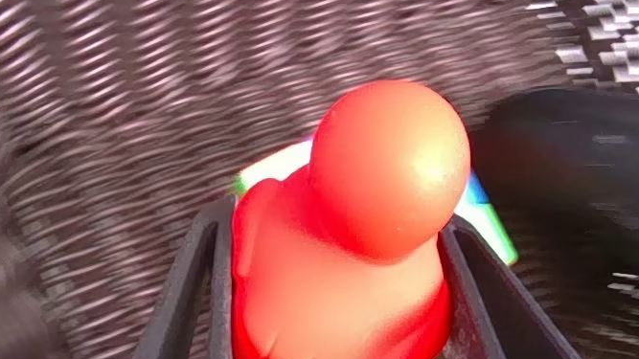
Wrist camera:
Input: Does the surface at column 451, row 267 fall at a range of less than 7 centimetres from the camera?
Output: no
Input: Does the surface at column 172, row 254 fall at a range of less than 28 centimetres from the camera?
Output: yes
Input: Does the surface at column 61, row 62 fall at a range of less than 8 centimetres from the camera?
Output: no
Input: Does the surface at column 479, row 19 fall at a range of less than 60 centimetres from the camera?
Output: yes
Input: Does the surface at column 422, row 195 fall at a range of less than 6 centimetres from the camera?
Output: no
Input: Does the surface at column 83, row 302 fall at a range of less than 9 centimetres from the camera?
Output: no
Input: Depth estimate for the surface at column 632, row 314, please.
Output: The depth is 23.1 centimetres.
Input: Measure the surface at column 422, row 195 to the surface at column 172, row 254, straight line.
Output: That's roughly 13.6 centimetres.
